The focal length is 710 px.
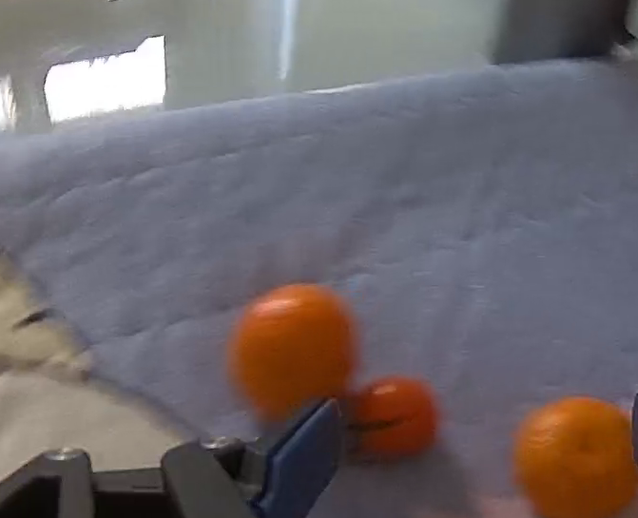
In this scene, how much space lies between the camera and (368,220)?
0.26m

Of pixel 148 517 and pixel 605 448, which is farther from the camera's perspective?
pixel 605 448

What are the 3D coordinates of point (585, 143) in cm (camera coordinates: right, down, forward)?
(11.5, -5.1, 29.1)

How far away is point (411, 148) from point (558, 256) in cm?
7.3

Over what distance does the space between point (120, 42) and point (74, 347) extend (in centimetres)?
22.6

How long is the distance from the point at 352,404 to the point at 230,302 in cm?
5.8

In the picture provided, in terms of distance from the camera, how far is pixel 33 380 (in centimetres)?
20.8

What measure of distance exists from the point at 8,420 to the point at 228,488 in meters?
0.14

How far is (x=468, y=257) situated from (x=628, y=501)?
0.11m

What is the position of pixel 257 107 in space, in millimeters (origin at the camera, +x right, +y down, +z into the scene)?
(-27, -61, 288)

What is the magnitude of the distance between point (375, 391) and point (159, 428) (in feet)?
0.21

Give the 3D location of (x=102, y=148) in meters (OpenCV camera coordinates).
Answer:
(-0.086, -0.041, 0.267)

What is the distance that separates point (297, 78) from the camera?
1.192 feet

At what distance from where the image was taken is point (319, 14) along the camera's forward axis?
0.41 metres

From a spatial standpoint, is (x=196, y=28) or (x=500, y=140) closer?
(x=500, y=140)

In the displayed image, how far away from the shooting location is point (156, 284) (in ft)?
0.77

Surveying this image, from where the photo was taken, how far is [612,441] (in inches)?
6.93

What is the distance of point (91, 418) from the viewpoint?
7.95 inches

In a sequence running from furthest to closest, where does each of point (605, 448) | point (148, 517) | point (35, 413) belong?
1. point (35, 413)
2. point (605, 448)
3. point (148, 517)

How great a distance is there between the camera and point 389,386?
19.8 cm

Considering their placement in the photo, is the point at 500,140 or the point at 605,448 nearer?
the point at 605,448

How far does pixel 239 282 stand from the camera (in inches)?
9.33

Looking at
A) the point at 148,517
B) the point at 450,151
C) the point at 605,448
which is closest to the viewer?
the point at 148,517
